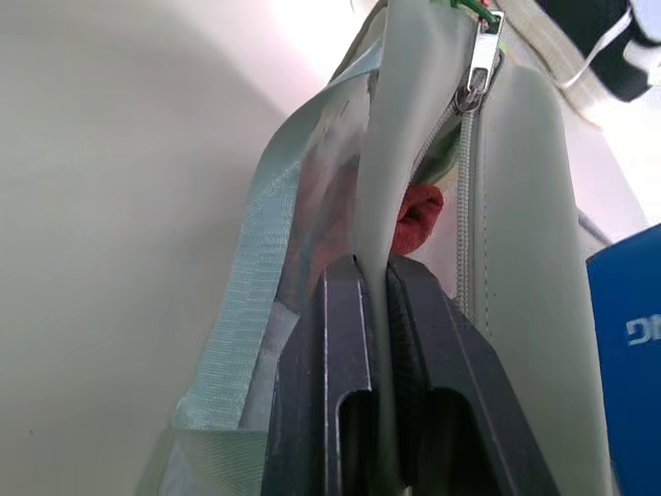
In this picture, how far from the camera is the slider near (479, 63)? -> 118 millimeters.
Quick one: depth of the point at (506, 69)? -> It's about 123 millimeters away.
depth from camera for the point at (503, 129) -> The point at (503, 129) sits about 112 millimeters away.
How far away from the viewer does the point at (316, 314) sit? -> It's 68 millimeters away.
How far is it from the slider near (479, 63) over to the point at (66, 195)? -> roughly 196 millimeters
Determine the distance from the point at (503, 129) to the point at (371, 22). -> 64 millimeters
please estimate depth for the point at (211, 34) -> The camera is 290 millimeters from the point at (211, 34).
